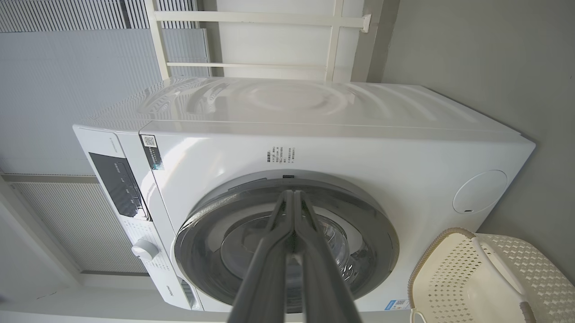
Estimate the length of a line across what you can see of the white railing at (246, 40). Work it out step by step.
True size ≈ 76.9 cm
Edges: (152, 40), (338, 40)
Size in the image = 338 - 152 = 186 px
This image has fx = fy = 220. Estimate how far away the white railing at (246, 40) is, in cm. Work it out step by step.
Distance = focal length × true size / size in the image = 220 × 76.9 / 186 = 91.0 cm
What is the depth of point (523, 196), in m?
0.381
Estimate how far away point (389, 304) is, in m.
0.605
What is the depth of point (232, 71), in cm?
103.6
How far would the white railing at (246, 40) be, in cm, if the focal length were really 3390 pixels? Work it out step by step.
Distance = focal length × true size / size in the image = 3390 × 76.9 / 186 = 1401.6 cm
